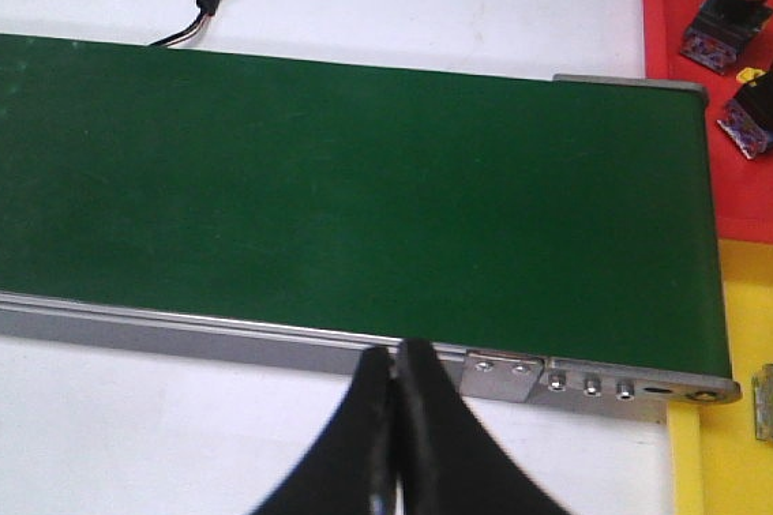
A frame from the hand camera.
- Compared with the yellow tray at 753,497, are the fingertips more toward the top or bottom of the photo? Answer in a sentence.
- The fingertips are nearer the top of the photo than the yellow tray at 753,497.
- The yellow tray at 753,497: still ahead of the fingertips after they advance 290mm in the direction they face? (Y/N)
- N
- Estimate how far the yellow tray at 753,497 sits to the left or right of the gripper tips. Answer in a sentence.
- Seen from the wrist camera, the yellow tray at 753,497 is offset from the fingertips by 7in right.
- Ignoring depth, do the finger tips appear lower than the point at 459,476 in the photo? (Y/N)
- N.
